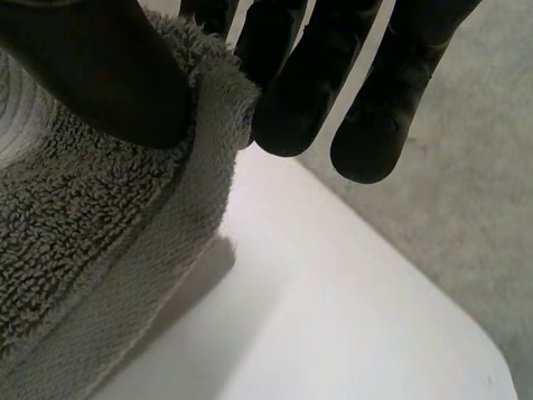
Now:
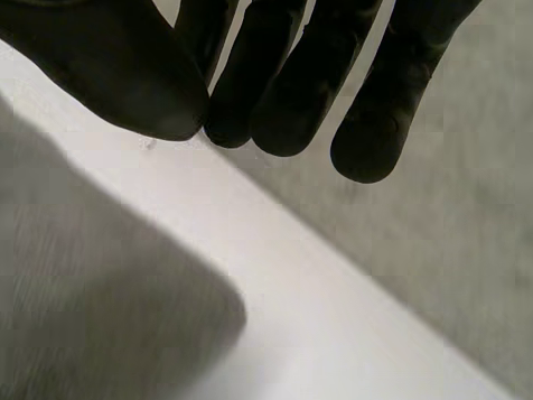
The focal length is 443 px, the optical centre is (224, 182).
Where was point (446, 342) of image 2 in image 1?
[338, 200]
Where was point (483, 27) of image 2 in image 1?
out of view
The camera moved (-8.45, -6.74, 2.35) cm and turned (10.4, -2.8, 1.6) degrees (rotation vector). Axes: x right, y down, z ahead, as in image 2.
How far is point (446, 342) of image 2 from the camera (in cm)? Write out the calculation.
Same point in image 1: (338, 200)
Lens distortion: small
With the camera's turn undone = (338, 200) rotated by (-10.4, 2.8, -1.6) degrees = (366, 279)
Disparity in x = 366 − 446 = -80 px
Pixels from centre = 366 − 224 = 142 px
Depth = (focal length × move right − pixels from centre × move ahead) ÷ disparity = (443 × (-8.45) − 142 × 2.35) ÷ (-80) = (-3743.35 − 333.7) ÷ (-80) = -4077.05 ÷ (-80) = 51.0 cm
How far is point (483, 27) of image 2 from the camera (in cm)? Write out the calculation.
Same point in image 1: out of view, so can't triangulate
Depth by eye ≈ 47.1 cm
